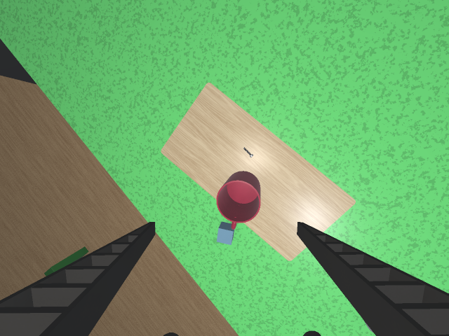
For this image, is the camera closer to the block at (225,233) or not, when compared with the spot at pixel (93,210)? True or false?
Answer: true
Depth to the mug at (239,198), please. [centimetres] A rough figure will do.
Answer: around 47 centimetres
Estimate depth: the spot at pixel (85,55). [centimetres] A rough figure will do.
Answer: around 50 centimetres
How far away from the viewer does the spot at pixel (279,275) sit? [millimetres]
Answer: around 490 millimetres
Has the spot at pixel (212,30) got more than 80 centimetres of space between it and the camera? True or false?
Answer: false
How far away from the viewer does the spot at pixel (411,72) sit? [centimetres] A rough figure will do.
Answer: around 37 centimetres
